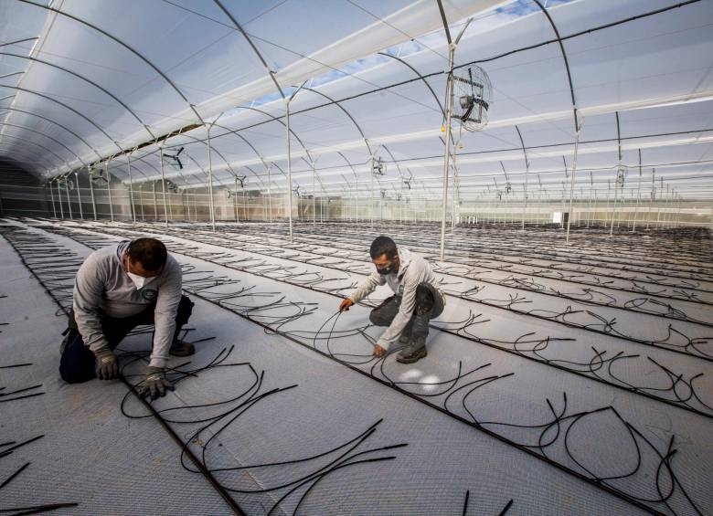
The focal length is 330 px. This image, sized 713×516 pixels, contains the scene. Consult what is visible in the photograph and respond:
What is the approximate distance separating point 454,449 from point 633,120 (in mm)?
13584

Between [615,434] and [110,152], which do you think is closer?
[615,434]

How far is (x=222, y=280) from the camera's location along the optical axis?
5.71 m

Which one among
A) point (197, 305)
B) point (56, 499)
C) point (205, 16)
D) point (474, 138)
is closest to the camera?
point (56, 499)

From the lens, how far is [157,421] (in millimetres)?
2020

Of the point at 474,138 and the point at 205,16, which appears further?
the point at 474,138

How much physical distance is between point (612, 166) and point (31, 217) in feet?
135

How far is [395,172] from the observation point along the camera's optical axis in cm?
2289

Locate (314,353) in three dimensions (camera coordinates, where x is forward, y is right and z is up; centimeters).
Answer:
(299, -37, -86)

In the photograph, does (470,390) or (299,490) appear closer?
(299,490)

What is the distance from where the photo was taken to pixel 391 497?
1.53m

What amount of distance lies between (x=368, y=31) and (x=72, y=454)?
23.9 feet

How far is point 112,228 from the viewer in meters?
16.1

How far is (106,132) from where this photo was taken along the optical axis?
15.1 metres

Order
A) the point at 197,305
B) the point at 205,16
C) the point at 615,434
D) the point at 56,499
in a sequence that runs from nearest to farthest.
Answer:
the point at 56,499 → the point at 615,434 → the point at 197,305 → the point at 205,16

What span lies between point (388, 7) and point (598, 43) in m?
4.95

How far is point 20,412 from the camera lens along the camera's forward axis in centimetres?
205

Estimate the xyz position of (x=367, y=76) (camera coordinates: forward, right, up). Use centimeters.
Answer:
(958, 33, 522)

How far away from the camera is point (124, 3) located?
656 centimetres

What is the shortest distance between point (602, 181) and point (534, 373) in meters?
26.6

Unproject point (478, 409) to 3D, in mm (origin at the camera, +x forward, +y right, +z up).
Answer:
(2191, 802, -997)

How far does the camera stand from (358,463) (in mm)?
1712

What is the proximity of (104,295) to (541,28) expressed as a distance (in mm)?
9009
